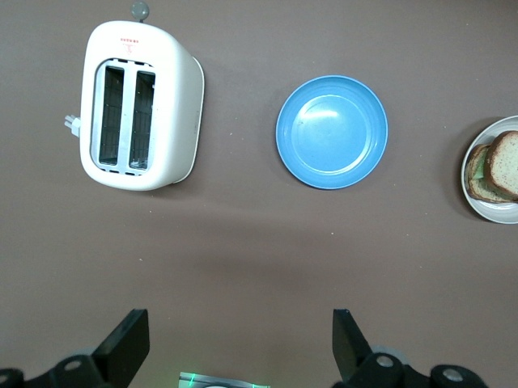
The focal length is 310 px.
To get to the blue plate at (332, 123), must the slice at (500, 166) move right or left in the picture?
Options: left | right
left
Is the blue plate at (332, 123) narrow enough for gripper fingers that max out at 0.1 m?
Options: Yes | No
No
